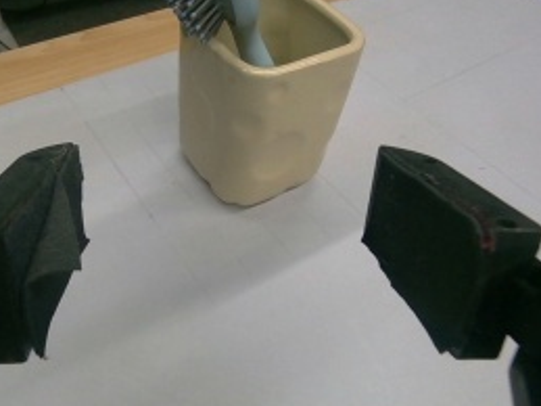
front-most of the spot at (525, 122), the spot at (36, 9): The spot at (525, 122).
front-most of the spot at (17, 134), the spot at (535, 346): The spot at (535, 346).
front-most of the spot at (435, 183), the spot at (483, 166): The spot at (435, 183).
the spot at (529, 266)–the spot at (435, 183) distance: 2.2 cm.
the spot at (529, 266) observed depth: 8.4 cm.
